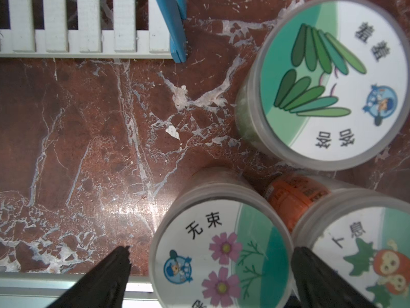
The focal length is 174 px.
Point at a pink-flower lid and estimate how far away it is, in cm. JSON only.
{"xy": [220, 253], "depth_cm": 9.8}
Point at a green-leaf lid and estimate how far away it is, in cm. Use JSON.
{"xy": [335, 87], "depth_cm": 9.0}
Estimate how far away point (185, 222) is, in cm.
9.7
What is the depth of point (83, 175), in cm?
18.4
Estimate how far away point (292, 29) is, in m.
0.09
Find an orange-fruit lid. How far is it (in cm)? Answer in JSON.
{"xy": [370, 255], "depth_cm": 9.7}
